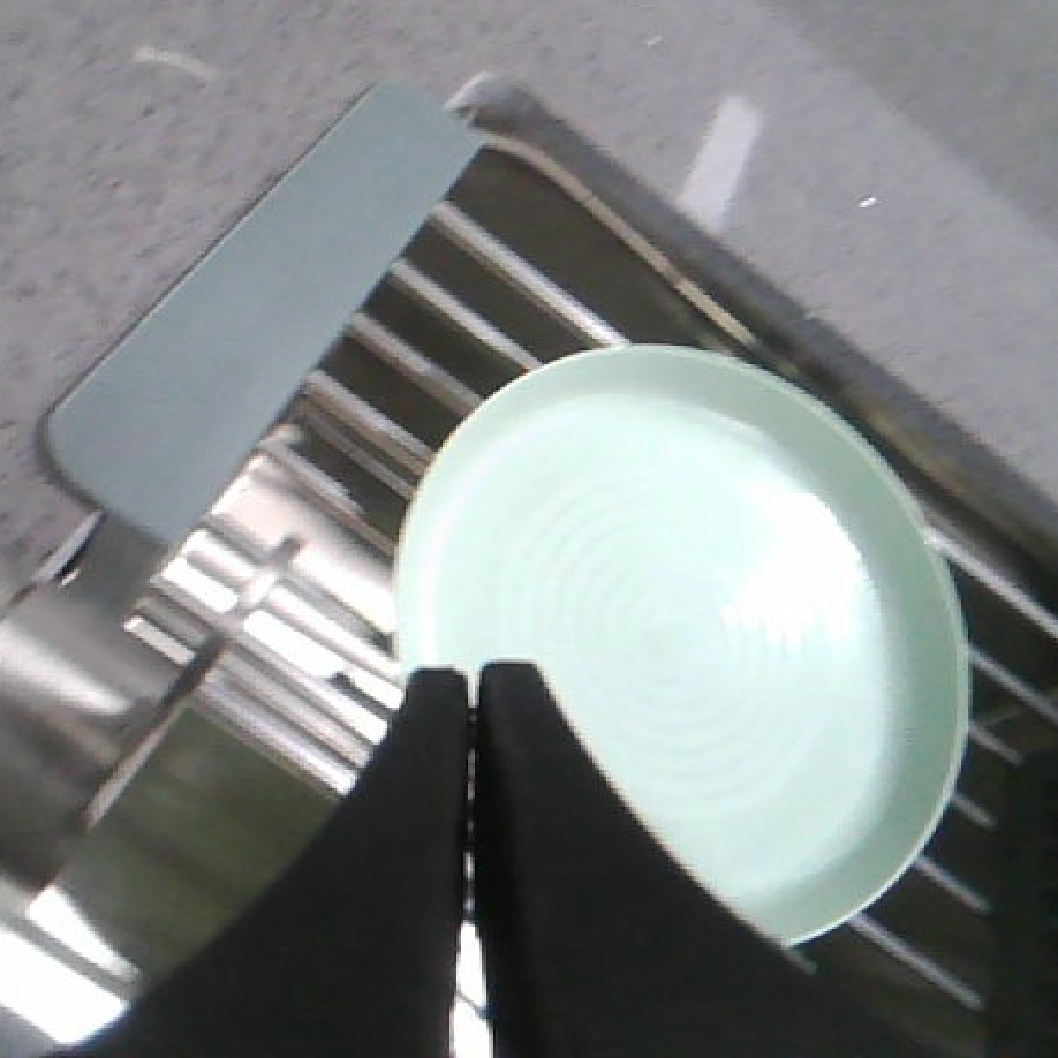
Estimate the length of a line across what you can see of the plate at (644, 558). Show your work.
Physical size ~ 18.2 cm
Endpoints: (464, 424), (950, 787)
Size in the image = sqrt((950 - 464)**2 + (787 - 424)**2) = 607 px
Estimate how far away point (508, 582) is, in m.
0.35
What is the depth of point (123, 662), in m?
0.17
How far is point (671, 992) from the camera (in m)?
0.06
